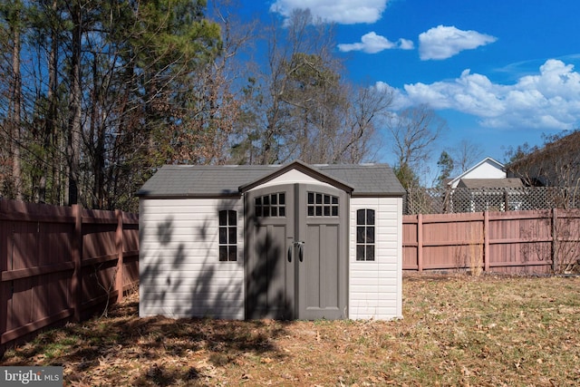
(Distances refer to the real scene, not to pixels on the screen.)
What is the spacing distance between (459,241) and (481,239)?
0.57 m

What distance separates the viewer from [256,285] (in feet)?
23.5

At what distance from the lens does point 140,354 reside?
535cm

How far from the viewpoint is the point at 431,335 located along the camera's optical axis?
6.25 m

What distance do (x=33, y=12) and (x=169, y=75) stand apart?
152 inches

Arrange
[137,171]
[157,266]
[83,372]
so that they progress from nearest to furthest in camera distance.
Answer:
[83,372], [157,266], [137,171]

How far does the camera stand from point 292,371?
498cm

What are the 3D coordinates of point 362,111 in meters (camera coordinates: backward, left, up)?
(-23.73, -4.04, 4.57)

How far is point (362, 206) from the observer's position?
7.15 m

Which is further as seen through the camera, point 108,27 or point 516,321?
point 108,27

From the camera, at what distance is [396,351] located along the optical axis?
18.5ft

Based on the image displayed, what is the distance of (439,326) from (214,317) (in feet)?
12.0

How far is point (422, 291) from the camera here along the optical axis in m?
9.45

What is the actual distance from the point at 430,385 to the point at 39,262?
504 cm

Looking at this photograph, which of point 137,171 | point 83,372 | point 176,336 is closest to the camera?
point 83,372

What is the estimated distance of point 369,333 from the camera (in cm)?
632

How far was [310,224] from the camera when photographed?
7.11m

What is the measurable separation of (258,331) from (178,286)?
1.71 m

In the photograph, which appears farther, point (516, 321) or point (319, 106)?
point (319, 106)

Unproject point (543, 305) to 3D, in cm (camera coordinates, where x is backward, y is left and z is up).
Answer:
(-780, -461, -205)

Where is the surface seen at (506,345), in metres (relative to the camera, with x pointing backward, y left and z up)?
(-5.72, -2.89, -2.03)

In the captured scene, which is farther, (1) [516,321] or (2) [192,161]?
(2) [192,161]

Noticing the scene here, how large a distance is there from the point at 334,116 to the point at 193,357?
20.1m
